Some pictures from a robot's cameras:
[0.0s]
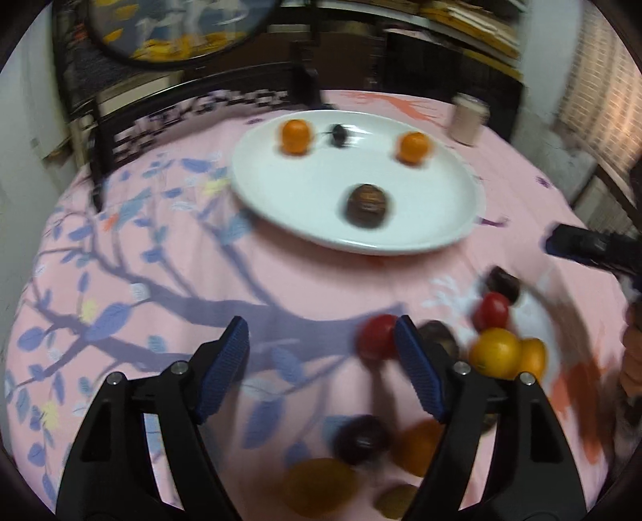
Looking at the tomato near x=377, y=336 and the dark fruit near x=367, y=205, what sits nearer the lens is the tomato.
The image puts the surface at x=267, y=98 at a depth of 0.344 meters.
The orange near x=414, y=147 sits 0.250 meters from the camera.
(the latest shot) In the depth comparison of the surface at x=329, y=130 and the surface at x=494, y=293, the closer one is the surface at x=494, y=293.
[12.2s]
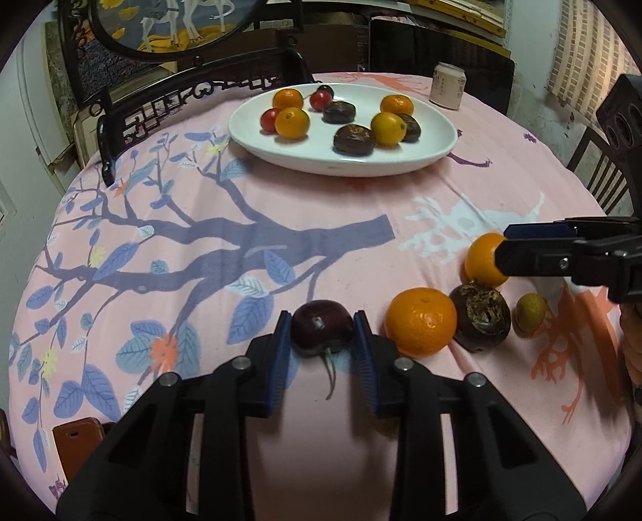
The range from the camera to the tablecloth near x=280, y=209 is 0.183 meters.
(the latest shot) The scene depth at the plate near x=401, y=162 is 0.167 meters.
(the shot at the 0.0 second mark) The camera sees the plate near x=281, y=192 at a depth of 0.222 meters.
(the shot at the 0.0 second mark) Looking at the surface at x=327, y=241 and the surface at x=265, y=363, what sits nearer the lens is the surface at x=265, y=363.
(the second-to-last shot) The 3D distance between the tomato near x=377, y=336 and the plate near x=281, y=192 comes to 0.155 meters.
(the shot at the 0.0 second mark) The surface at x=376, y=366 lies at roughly 0.139 meters from the camera.
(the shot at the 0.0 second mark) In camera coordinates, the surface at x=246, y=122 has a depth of 0.338 meters.
